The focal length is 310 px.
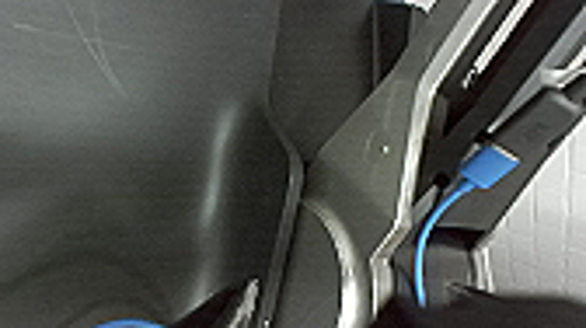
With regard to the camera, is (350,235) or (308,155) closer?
(350,235)

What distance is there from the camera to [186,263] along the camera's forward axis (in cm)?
19.3

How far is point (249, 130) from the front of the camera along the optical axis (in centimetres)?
21.1

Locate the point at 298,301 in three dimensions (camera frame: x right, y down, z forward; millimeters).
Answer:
(6, 80, 192)

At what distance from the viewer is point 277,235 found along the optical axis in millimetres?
191

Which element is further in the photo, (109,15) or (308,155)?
(308,155)

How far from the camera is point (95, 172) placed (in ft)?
0.54

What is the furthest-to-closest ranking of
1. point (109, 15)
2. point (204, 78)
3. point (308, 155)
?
point (308, 155), point (204, 78), point (109, 15)

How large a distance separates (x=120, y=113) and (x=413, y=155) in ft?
0.54

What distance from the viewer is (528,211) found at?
1.04m

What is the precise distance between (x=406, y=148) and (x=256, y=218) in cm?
9.9

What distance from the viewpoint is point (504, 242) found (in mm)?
1202

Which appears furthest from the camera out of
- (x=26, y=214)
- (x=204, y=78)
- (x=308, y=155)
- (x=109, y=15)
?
(x=308, y=155)

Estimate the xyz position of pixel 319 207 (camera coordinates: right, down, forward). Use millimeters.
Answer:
(19, 21, 193)

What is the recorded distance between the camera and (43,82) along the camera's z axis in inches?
5.88

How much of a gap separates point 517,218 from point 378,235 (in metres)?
1.19

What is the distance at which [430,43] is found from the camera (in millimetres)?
185

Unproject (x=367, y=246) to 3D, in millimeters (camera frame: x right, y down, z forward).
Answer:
(43, 40, 170)

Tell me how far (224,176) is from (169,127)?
0.05 meters

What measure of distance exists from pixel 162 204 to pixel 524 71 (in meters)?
0.21

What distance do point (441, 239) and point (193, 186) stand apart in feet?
0.63

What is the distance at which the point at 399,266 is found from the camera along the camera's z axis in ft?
0.60

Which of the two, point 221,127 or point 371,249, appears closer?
point 371,249
